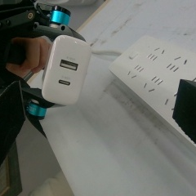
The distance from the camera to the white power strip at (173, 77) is 22.4 cm.
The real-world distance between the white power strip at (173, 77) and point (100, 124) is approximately 12.6 cm.
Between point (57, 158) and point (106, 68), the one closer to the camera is point (57, 158).
